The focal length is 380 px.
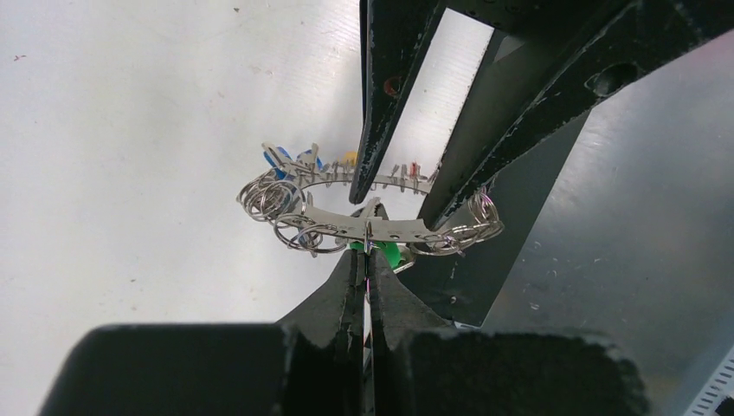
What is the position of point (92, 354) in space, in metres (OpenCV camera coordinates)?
(-0.025, 0.013, 0.033)

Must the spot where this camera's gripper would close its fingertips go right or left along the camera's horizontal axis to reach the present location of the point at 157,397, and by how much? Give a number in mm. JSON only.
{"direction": "left", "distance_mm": 16}

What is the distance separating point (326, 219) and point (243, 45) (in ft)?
0.866

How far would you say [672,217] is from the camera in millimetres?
426

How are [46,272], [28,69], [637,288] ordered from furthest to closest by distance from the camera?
1. [637,288]
2. [46,272]
3. [28,69]

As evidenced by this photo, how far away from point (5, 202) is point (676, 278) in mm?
753

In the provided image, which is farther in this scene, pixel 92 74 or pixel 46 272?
pixel 46 272

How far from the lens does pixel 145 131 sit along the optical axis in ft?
1.210

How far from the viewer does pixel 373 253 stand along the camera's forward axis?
0.444ft

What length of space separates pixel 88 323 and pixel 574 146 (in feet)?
1.883

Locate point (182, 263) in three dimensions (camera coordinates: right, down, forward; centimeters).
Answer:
(-20.9, 5.8, 41.0)

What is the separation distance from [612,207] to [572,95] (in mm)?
397

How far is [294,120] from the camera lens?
0.374m

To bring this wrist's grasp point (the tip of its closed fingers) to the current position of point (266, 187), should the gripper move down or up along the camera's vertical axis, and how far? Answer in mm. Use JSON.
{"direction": "up", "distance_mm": 30}

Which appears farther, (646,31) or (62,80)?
(62,80)

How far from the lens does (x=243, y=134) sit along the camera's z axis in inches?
14.76

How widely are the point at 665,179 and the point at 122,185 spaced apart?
0.583 metres

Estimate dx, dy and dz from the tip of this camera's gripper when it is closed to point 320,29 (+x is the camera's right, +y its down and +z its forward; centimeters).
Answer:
(-4.7, -18.8, 20.2)

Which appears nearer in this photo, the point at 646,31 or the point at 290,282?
the point at 646,31

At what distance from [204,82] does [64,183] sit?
181 mm

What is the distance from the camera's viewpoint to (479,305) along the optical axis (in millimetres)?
444

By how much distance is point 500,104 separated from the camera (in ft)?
0.331

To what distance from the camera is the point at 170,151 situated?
0.375 meters

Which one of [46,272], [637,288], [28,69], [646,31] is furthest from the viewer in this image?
[637,288]

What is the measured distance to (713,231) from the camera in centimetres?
43.5

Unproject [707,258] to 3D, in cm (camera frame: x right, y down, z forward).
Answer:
(40.1, 5.7, 44.4)

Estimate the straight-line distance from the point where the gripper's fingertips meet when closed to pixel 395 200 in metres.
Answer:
0.255
